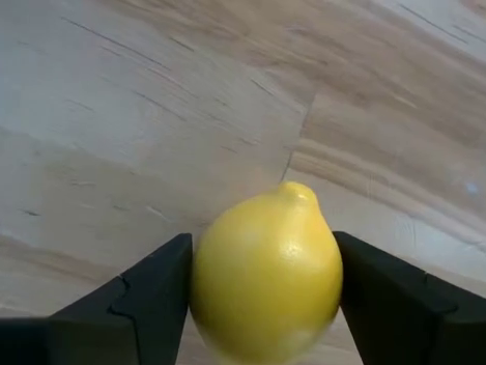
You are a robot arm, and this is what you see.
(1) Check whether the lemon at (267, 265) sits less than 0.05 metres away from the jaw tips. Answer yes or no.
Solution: Yes
